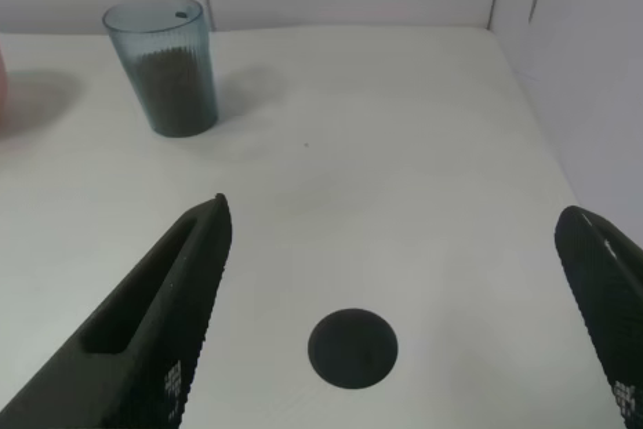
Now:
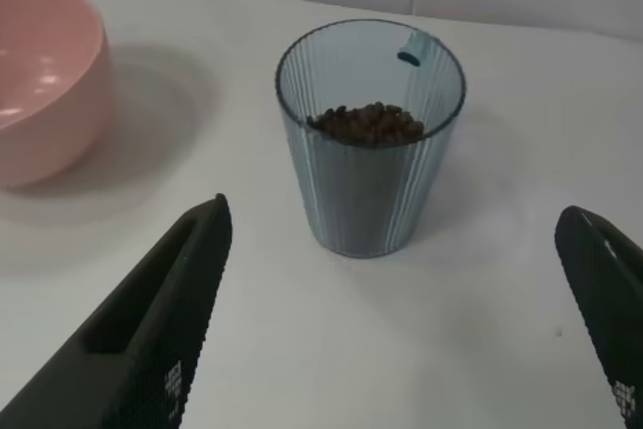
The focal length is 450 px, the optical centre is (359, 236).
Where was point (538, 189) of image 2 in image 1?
[294, 93]
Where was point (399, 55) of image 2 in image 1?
[176, 14]
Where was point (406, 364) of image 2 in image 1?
[217, 172]
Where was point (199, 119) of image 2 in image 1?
[71, 99]
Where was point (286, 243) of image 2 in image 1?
[138, 139]
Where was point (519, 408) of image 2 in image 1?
[284, 175]
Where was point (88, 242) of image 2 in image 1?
[4, 161]
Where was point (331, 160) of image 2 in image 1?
[138, 49]
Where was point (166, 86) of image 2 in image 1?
[45, 88]
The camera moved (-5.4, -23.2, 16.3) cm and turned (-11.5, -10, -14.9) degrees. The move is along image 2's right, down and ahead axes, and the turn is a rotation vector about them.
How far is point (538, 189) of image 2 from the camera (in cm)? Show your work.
Match in image 1: (294, 93)
Lens distortion: small
Corrected for the turn = (294, 93) rotated by (11.5, 10, 14.9) degrees = (425, -16)
Shift in y = -16 - 189 = -205 px
Pixels from centre = -16 - 236 = -252 px
Depth = (focal length * move down - pixels from centre * move ahead) / shift = (450 * (-23.2) - (-252) * 16.3) / (-205) = (-10440 - (-4107.6)) / (-205) = -6332.4 / (-205) = 30.9 cm
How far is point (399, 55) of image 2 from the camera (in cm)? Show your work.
Match in image 1: (176, 14)
Lens distortion: small
Corrected for the turn = (176, 14) rotated by (11.5, 10, 14.9) degrees = (323, -133)
Shift in y = -133 - 55 = -188 px
Pixels from centre = -133 - 236 = -369 px
Depth = (focal length * move down - pixels from centre * move ahead) / shift = (450 * (-23.2) - (-369) * 16.3) / (-188) = (-10440 - (-6014.7)) / (-188) = -4425.3 / (-188) = 23.5 cm
